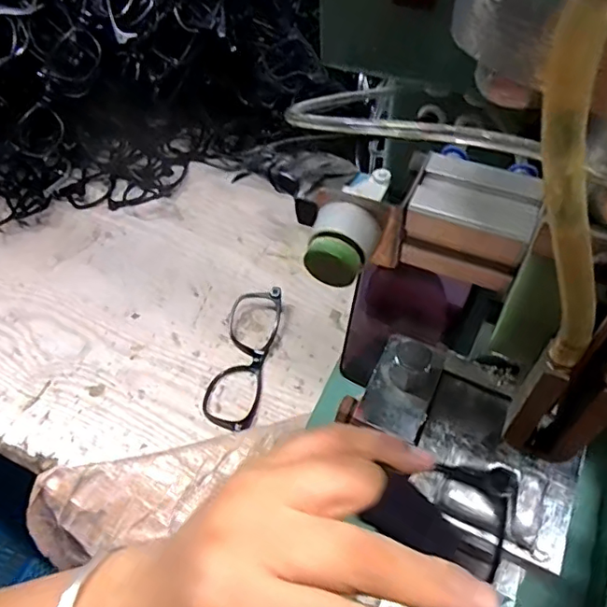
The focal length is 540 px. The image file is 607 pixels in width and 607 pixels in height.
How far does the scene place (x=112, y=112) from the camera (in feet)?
2.050

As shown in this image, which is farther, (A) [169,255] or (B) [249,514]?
(A) [169,255]

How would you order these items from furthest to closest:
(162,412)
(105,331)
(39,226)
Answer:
(39,226) → (105,331) → (162,412)

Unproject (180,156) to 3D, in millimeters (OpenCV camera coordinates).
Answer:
(-155, -186, 680)

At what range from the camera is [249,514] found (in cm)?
18.6

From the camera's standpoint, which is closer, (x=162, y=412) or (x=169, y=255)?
(x=162, y=412)

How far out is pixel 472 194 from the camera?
17.1cm

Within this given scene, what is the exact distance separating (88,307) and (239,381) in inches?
7.26

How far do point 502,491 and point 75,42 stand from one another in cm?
56.8

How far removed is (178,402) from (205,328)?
0.259 feet

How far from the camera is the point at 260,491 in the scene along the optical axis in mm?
194

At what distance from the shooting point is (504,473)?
23.8 centimetres

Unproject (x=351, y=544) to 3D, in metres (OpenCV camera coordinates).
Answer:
(0.016, 0.081, 0.180)

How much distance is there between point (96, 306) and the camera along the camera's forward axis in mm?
546

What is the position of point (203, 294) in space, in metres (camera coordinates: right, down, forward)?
(-0.102, -0.009, 0.547)

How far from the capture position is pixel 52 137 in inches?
23.47

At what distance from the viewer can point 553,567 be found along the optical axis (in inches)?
8.96

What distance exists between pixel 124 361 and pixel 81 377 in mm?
40

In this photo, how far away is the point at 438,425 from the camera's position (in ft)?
0.864

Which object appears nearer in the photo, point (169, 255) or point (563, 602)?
point (563, 602)

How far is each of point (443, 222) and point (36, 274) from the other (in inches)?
20.55

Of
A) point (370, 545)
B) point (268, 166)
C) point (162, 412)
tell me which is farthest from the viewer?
point (162, 412)

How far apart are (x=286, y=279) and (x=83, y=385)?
0.713 ft
